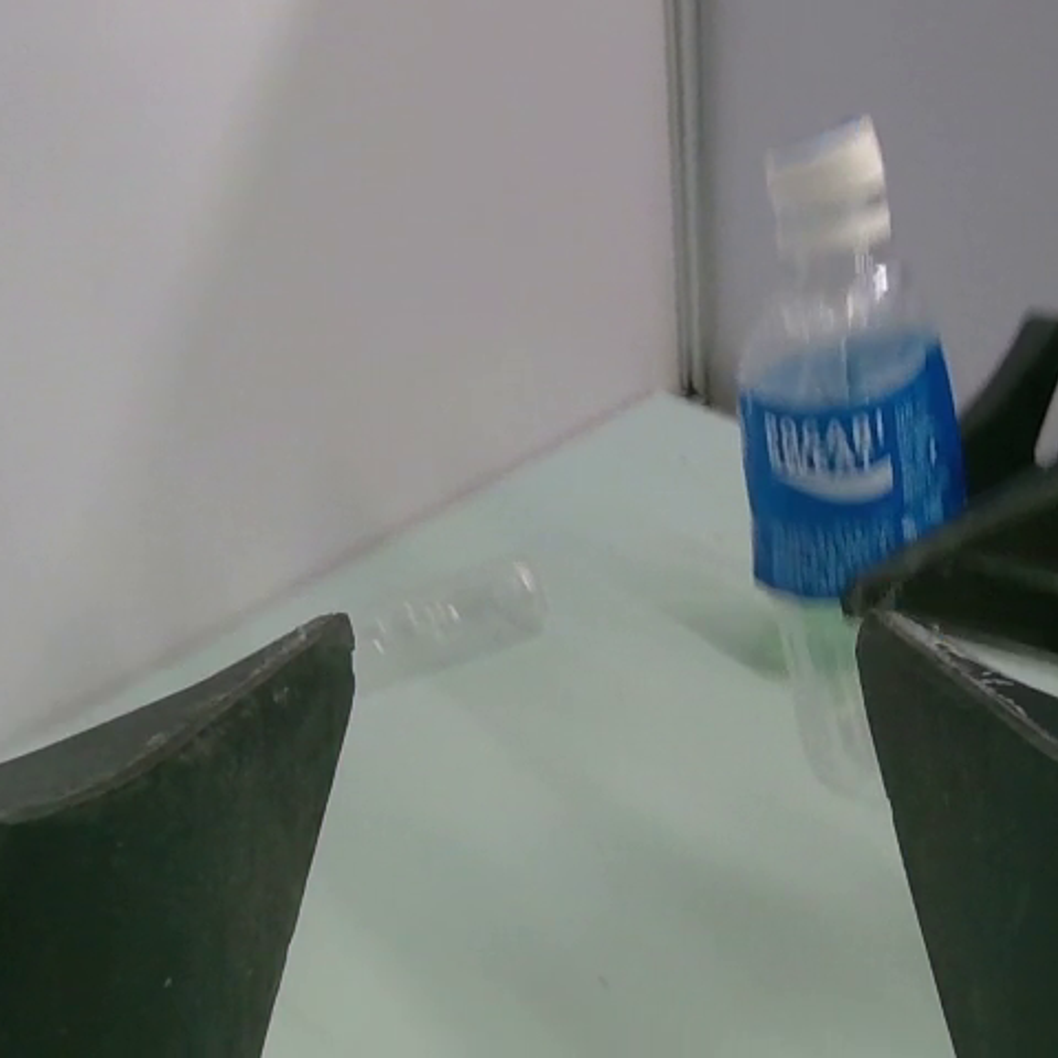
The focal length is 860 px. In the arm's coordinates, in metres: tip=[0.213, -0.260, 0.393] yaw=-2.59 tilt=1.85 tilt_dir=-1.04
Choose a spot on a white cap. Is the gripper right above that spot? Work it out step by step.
White cap: at (825, 181)
Going straight down, the gripper lands: below the picture
Gap right in the picture ~ 0.060 m
Gap up in the picture ~ 0.125 m
Picture right, in the arm's axes = (cos(yaw), sin(yaw)) = (cos(-2.59), sin(-2.59)) = (-0.852, -0.524)
Picture up, in the arm's axes = (-sin(yaw), cos(yaw)) = (0.524, -0.852)
Move = gap right * picture right + gap up * picture up = 0.060 * (-0.852, -0.524) + 0.125 * (0.524, -0.852) = (0.014, -0.138) m
New position = tip + move = (0.213, -0.260) + (0.014, -0.138) = (0.227, -0.398) m
Distance to move = sqrt(0.014**2 + (-0.138)**2) = 0.139 m
Lined up (within 0.02 m)? 0.139 >= 0.02, so no
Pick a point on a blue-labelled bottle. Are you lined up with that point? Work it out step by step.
Blue-labelled bottle: at (851, 441)
Going straight down, the gripper lands: below the picture
Gap right in the picture ~ 0.067 m
Gap up in the picture ~ 0.099 m
Picture right, in the arm's axes = (cos(yaw), sin(yaw)) = (cos(-2.59), sin(-2.59)) = (-0.852, -0.524)
Picture up, in the arm's axes = (-sin(yaw), cos(yaw)) = (0.524, -0.852)
Move = gap right * picture right + gap up * picture up = 0.067 * (-0.852, -0.524) + 0.099 * (0.524, -0.852) = (-0.005, -0.119) m
New position = tip + move = (0.213, -0.260) + (-0.005, -0.119) = (0.208, -0.379) m
Distance to move = sqrt((-0.005)**2 + (-0.119)**2) = 0.119 m
Lined up (within 0.02 m)? 0.119 >= 0.02, so no
